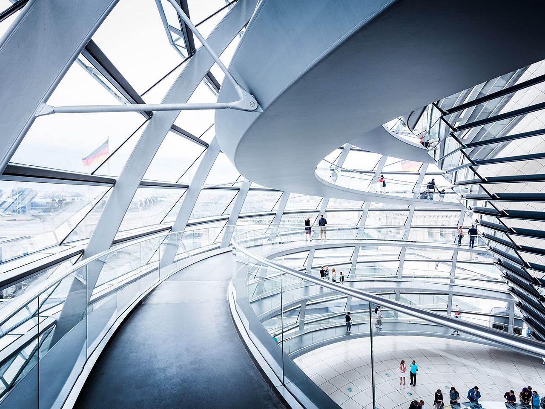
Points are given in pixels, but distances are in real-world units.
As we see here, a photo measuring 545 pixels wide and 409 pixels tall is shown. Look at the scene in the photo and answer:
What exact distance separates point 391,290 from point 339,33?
21888 millimetres

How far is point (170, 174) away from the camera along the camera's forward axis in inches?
497

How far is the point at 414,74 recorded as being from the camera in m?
3.04

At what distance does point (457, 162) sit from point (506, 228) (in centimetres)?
209

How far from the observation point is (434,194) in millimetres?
20121

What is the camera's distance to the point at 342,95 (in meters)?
3.57

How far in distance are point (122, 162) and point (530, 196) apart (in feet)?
33.3

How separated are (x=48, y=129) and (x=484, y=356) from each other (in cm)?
2181

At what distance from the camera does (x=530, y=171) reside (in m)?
7.46

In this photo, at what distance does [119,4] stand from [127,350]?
610 cm

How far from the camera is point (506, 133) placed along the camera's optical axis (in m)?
6.52

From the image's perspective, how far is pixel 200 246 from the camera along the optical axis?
12161 mm

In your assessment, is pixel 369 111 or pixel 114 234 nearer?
pixel 369 111

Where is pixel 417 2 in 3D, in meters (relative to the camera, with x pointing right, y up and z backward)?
(0.96, 1.34, -2.02)

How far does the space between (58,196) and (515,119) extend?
1074cm

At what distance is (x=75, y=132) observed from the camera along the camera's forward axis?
717 centimetres

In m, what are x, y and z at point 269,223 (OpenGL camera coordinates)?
(-0.20, -1.36, -21.65)

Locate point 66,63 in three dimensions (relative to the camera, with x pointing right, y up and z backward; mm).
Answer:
(-3142, 2149, -4849)

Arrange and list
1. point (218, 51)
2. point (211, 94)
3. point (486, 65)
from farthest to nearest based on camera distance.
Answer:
point (211, 94) → point (218, 51) → point (486, 65)

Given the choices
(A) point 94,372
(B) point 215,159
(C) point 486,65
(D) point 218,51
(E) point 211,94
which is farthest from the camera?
(B) point 215,159

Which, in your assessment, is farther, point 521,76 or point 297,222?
point 297,222

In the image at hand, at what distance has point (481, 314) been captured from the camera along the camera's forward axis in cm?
2107
